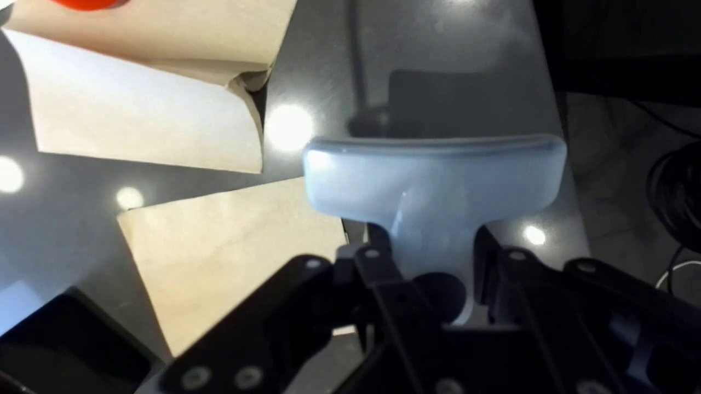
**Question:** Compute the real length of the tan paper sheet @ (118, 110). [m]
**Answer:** 0.165 m, roughly.

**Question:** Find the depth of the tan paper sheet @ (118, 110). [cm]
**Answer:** The tan paper sheet @ (118, 110) sits about 27.7 cm away.

